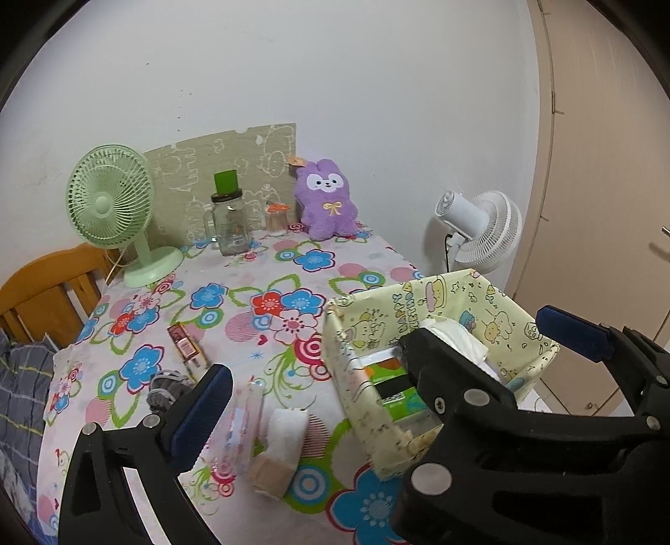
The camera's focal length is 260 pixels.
- breadth of the fuzzy purple plush toy (cm): 11.6
- the yellow cartoon-print fabric box depth estimate (cm): 26.1
- measured distance the yellow cartoon-print fabric box at [366, 322] to the fuzzy purple plush toy at [322, 188] (cm): 41.4
